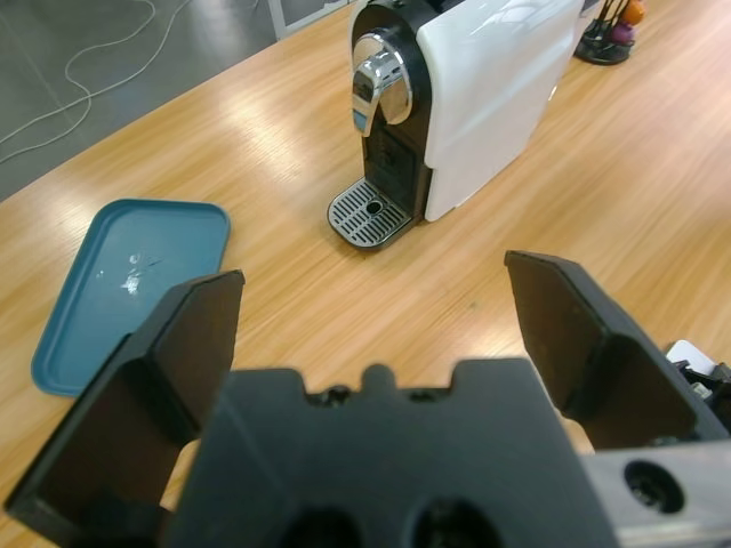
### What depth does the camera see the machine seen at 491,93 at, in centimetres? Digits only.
28.9

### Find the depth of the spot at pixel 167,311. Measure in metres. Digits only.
0.083

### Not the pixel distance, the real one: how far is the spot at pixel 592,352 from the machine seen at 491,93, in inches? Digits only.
11.4

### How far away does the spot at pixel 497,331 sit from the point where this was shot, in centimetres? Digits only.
36.2

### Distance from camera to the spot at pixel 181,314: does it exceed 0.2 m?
no

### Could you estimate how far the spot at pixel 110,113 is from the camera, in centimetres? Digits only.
157.0

